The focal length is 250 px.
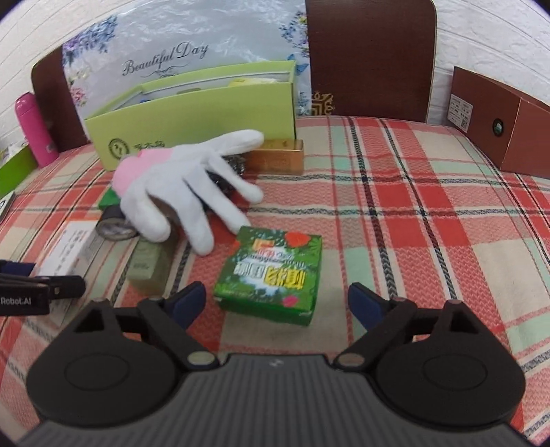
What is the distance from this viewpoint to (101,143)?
0.278 meters

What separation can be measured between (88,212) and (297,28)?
0.383 m

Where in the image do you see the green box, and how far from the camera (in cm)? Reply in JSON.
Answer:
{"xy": [271, 275], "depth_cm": 13.7}

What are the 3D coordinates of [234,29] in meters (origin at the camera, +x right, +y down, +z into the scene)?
(-0.062, -0.294, 0.304)

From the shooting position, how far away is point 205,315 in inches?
6.14

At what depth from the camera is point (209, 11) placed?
0.282 metres

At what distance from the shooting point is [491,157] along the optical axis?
0.259 meters

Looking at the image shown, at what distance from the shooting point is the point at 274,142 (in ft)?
0.853

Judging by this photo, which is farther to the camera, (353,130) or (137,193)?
(353,130)

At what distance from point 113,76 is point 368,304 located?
52.2 centimetres

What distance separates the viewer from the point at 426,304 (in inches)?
5.80

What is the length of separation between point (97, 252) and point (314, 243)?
202 mm

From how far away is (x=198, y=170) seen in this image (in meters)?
0.199

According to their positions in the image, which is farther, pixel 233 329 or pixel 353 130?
pixel 353 130

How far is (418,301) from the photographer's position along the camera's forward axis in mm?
150

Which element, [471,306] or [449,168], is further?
[449,168]

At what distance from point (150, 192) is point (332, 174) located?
178mm

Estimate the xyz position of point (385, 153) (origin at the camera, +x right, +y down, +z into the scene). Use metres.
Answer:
(0.132, -0.083, 0.278)
